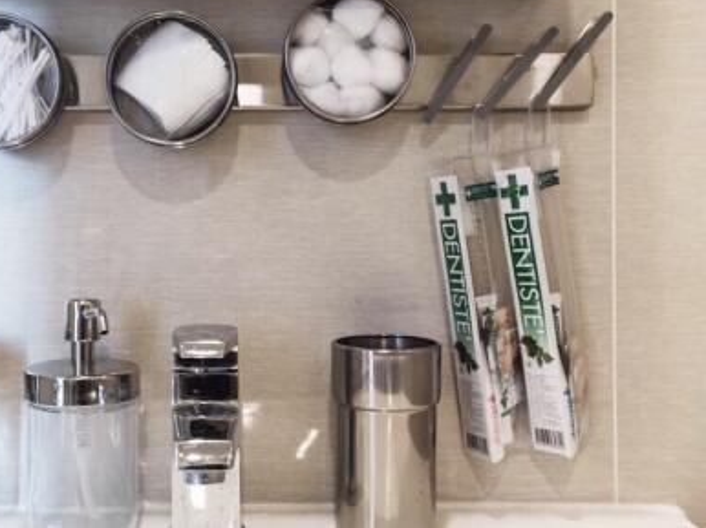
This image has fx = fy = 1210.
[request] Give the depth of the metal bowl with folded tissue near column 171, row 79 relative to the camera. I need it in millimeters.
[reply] Estimated at 822 millimeters.
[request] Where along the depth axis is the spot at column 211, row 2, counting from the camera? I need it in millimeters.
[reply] The depth is 859 millimeters.
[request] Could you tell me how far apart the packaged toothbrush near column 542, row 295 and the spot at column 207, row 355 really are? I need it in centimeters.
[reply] 23.2 centimeters or so.
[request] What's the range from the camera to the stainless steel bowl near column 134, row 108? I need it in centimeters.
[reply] Close to 83.0 centimeters.
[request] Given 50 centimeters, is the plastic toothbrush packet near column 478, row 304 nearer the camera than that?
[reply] no
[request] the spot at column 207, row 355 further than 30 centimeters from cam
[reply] yes
